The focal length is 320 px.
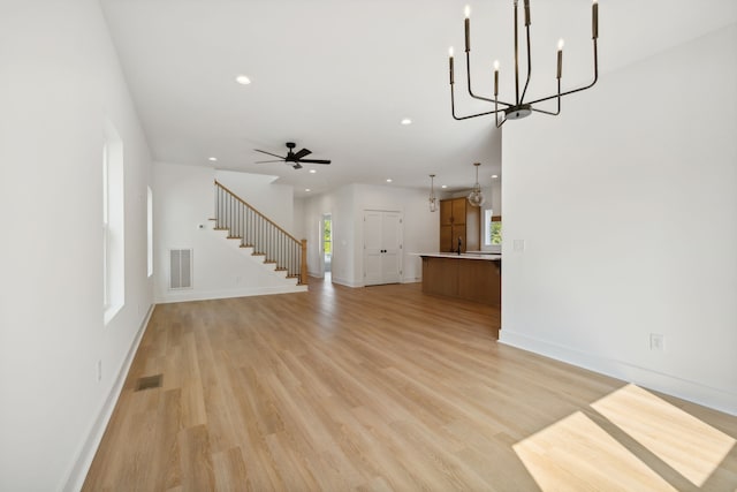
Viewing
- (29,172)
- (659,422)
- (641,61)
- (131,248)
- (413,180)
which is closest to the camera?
(29,172)

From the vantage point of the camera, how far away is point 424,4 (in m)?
2.09

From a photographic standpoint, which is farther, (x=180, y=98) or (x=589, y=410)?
(x=180, y=98)

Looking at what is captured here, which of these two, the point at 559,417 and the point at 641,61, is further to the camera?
the point at 641,61

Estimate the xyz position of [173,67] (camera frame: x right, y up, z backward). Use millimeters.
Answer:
(-1749, 1599, -2869)

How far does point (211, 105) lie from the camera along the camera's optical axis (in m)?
3.67

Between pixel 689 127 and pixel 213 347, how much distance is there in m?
4.91

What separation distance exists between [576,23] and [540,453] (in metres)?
2.83

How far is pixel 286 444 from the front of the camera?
1921mm

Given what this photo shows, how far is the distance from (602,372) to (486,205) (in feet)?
21.9

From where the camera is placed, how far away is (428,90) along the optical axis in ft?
10.9

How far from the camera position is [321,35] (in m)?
2.42

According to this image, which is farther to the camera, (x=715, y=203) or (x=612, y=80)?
(x=612, y=80)

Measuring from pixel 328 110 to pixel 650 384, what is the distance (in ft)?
13.5

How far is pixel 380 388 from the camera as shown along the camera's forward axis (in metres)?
2.64

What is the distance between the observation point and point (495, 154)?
19.1ft

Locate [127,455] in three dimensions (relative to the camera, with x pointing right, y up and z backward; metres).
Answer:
(-1.37, -1.19, -1.82)

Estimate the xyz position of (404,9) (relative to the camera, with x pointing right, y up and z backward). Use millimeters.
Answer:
(242, 1577, -2139)

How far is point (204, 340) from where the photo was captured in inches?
156

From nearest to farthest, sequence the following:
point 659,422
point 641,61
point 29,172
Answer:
point 29,172 → point 659,422 → point 641,61

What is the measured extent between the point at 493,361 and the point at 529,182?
1.96 meters

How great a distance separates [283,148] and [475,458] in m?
4.98

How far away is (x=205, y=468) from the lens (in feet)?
5.63
